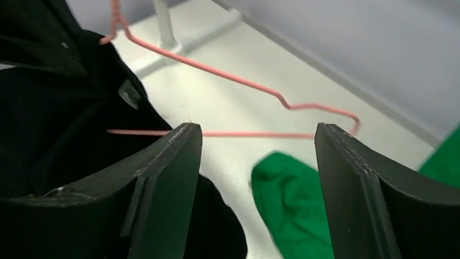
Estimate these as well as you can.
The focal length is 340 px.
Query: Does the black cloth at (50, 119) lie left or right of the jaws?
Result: Left, judging by the image.
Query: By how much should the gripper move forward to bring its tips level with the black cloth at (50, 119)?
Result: Approximately 68 millimetres.
